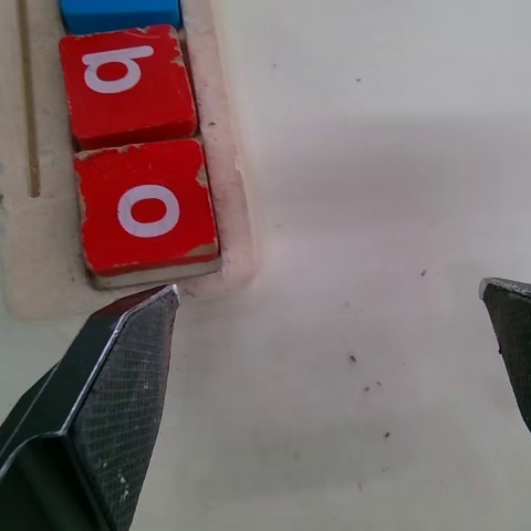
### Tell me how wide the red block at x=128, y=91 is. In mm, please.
31

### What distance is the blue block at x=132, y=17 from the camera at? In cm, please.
11.9

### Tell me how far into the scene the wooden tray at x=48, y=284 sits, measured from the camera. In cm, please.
10.4

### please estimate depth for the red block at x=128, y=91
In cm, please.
11.2

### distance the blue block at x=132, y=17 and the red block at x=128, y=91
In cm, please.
2.5

